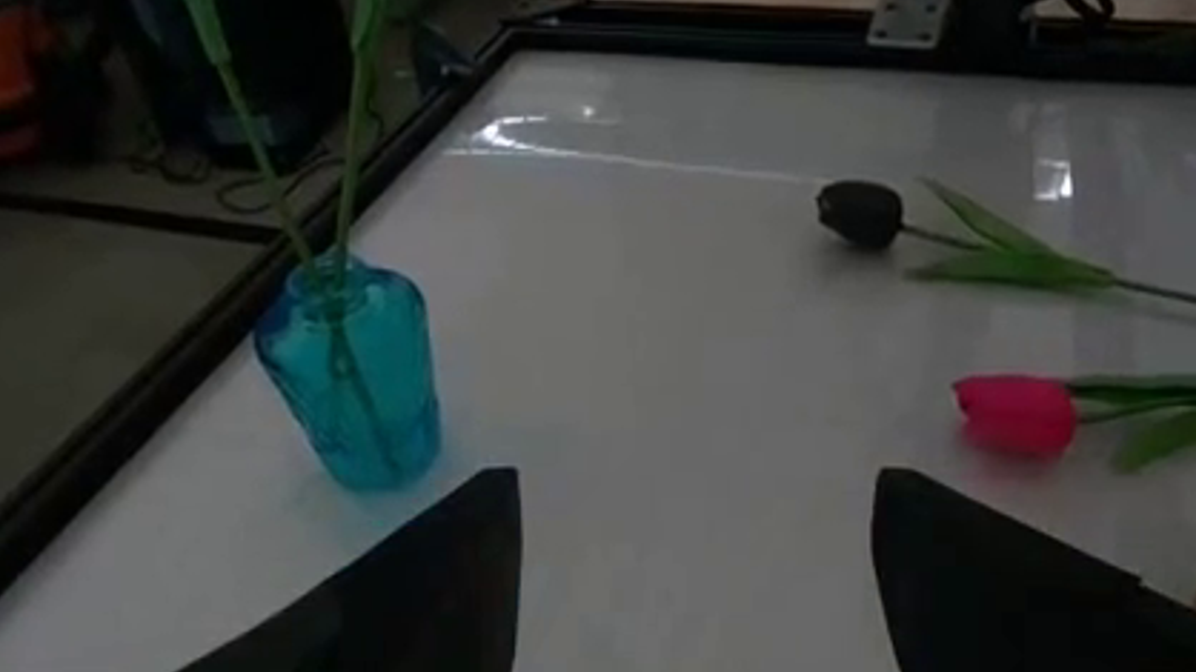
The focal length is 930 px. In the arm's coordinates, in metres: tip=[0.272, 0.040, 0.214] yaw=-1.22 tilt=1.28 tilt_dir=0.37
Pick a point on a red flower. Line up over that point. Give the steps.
Red flower: pixel (1017, 407)
Spot straight below the gripper: below the image
Gap right in the image ≈ 0.143 m
Gap up in the image ≈ 0.216 m
Image right, in the arm's axes = (cos(yaw), sin(yaw)) = (cos(-1.22), sin(-1.22)) = (0.344, -0.939)
Image up, in the arm's axes = (-sin(yaw), cos(yaw)) = (0.939, 0.344)
Move = gap right × image right + gap up × image up = 0.143 × (0.344, -0.939) + 0.216 × (0.939, 0.344) = (0.252, -0.060) m
Target = tip + move = (0.272, 0.040) + (0.252, -0.060) = (0.524, -0.020) m
Length of the move = √(0.252² + (-0.060)²) = 0.259 m
Lined up already (within 0.02 m)? 0.259 ≥ 0.02, so no
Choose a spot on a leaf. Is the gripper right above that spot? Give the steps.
Leaf: pixel (1163, 438)
Spot straight below the gripper: below the image
Gap right in the image ≈ 0.209 m
Gap up in the image ≈ 0.216 m
Image right, in the arm's axes = (cos(yaw), sin(yaw)) = (cos(-1.22), sin(-1.22)) = (0.344, -0.939)
Image up, in the arm's axes = (-sin(yaw), cos(yaw)) = (0.939, 0.344)
Move = gap right × image right + gap up × image up = 0.209 × (0.344, -0.939) + 0.216 × (0.939, 0.344) = (0.275, -0.122) m
Target = tip + move = (0.272, 0.040) + (0.275, -0.122) = (0.547, -0.082) m
Length of the move = √(0.275² + (-0.122)²) = 0.301 m
Lined up (within 0.02 m)? 0.301 ≥ 0.02, so no
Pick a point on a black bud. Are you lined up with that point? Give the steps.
Black bud: pixel (856, 204)
Spot straight below the gripper: below the image
Gap right in the image ≈ 0.106 m
Gap up in the image ≈ 0.371 m
Image right, in the arm's axes = (cos(yaw), sin(yaw)) = (cos(-1.22), sin(-1.22)) = (0.344, -0.939)
Image up, in the arm's axes = (-sin(yaw), cos(yaw)) = (0.939, 0.344)
Move = gap right × image right + gap up × image up = 0.106 × (0.344, -0.939) + 0.371 × (0.939, 0.344) = (0.385, 0.028) m
Target = tip + move = (0.272, 0.040) + (0.385, 0.028) = (0.657, 0.068) m
Length of the move = √(0.385² + 0.028²) = 0.386 m
Lined up (within 0.02 m)? 0.386 ≥ 0.02, so no
